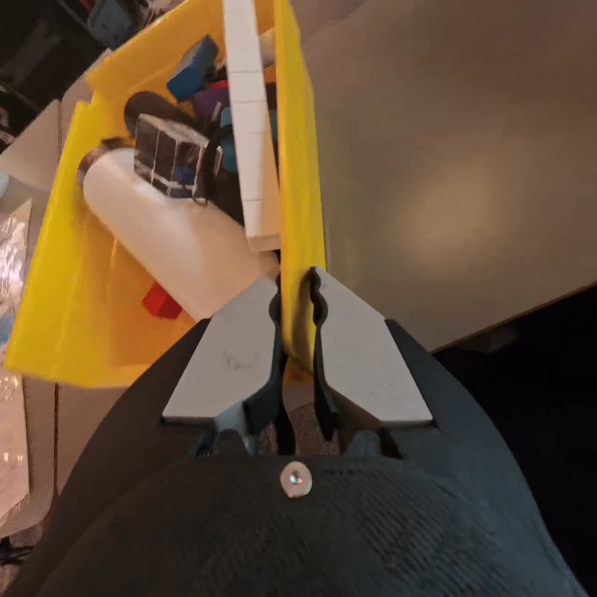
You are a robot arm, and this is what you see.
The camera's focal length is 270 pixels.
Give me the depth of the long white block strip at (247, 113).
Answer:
The depth is 15.0 centimeters.
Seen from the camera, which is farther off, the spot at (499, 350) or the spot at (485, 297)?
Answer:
The more distant is the spot at (499, 350).
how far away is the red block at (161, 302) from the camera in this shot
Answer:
Maybe 23.5 centimeters.
